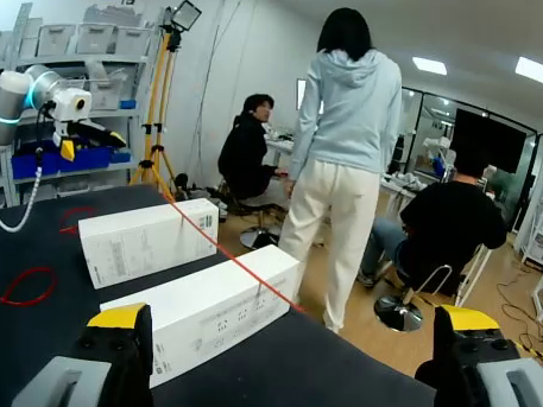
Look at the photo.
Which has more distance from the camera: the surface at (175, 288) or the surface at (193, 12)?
surface at (193, 12)
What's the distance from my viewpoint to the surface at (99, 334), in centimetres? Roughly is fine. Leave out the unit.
6
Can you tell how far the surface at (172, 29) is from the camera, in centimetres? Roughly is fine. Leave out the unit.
136
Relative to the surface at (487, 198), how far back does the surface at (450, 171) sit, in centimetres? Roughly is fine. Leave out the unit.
66
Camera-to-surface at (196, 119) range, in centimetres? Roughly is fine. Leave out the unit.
258
